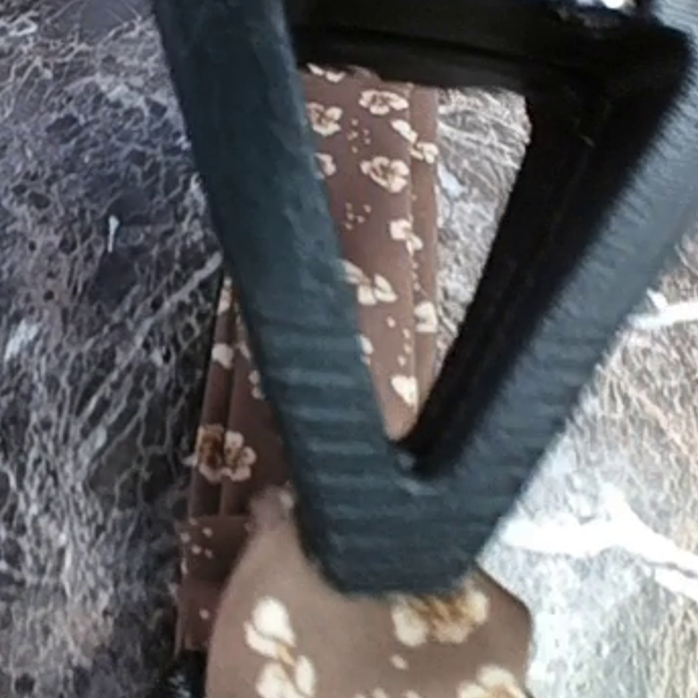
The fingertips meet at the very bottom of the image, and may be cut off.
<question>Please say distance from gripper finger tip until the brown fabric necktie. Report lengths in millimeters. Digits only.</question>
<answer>27</answer>
